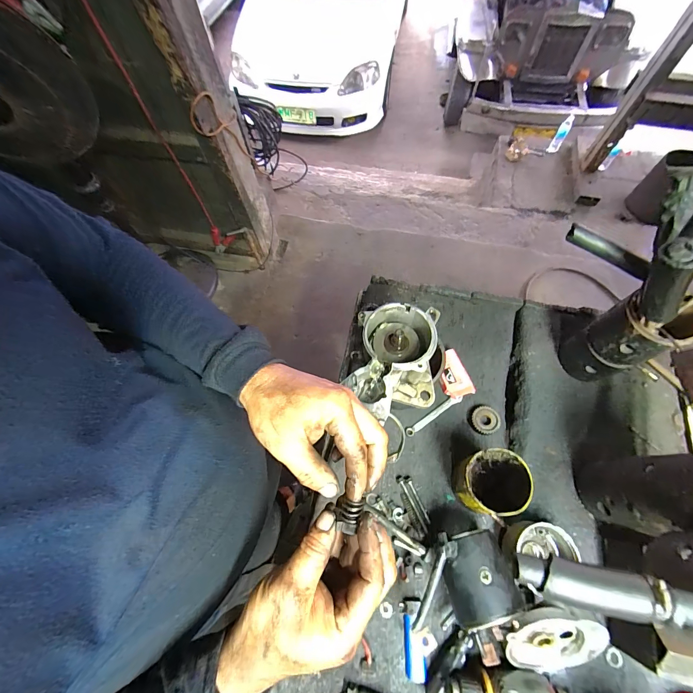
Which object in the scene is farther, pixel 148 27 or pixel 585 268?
pixel 585 268

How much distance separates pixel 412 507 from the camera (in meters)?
0.471

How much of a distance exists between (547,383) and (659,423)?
0.152 meters

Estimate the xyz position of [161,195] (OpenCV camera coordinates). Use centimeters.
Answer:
(-67.6, -55.1, 118.1)

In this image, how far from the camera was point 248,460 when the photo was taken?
0.324 meters

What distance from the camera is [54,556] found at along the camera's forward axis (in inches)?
7.34

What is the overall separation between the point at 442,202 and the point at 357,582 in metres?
2.005

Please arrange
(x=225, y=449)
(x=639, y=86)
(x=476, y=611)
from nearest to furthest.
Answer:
(x=225, y=449), (x=476, y=611), (x=639, y=86)

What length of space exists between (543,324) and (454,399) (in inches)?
8.15

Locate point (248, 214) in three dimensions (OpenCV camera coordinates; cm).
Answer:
(-36.9, -49.7, 121.2)

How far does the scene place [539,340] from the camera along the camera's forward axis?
1.802 feet

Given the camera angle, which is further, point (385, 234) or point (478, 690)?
point (385, 234)

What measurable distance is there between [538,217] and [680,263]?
71.42 inches

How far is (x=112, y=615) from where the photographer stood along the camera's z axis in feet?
0.690

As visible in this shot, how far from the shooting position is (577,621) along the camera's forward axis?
1.155ft

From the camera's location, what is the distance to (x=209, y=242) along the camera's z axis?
4.600 feet

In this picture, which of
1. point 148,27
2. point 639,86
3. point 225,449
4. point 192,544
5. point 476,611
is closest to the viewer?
point 192,544

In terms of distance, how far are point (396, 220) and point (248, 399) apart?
66.52 inches

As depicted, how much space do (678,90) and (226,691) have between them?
8.042 ft

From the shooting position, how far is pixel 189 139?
3.115ft

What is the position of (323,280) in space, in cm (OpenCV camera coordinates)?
(-10.8, -30.2, 148.6)

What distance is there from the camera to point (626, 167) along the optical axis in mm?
1824

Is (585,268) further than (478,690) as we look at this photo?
Yes
